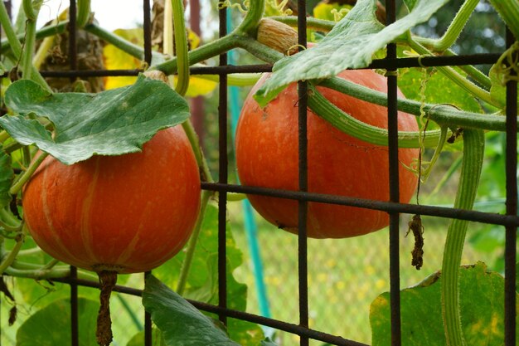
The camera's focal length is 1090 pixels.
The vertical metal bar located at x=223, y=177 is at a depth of 47.1 inches.
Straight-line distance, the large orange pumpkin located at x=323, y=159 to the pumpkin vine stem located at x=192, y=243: 9.2 inches.
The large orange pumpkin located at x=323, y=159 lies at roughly 44.3 inches from the camera.
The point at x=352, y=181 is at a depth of 44.6 inches.
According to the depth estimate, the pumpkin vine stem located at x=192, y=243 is 50.5 inches from the camera.
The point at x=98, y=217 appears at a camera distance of 43.7 inches.
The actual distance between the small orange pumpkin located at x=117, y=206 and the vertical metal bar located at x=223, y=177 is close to 5.4 inches.
